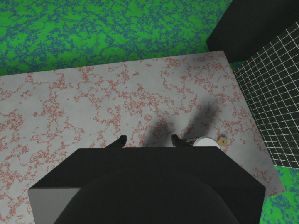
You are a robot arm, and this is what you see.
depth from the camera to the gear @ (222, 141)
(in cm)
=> Roughly 37.0cm.
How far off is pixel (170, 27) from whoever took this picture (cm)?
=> Roughly 133.0cm.
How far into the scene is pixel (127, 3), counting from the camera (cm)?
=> Roughly 137.3cm.
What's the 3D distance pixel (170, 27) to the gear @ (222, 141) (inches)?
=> Roughly 56.5in.
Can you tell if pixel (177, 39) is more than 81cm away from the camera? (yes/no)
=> Yes.
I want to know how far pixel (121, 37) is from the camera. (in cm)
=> Roughly 123.1cm.
